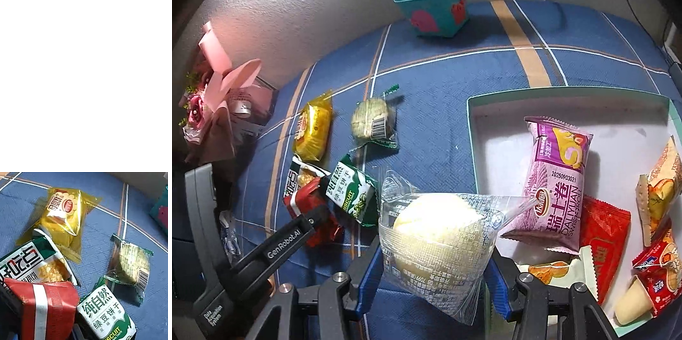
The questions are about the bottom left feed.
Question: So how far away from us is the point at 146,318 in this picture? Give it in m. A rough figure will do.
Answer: It's 0.18 meters away.

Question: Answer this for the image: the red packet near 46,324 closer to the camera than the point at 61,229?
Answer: Yes

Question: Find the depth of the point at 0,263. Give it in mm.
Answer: Estimated at 110 millimeters.

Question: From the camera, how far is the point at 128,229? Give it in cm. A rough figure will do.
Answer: 24 centimeters.

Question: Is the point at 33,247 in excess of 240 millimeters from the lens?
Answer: No

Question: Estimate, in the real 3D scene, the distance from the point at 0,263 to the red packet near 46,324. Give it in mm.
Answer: Just about 63 millimeters.

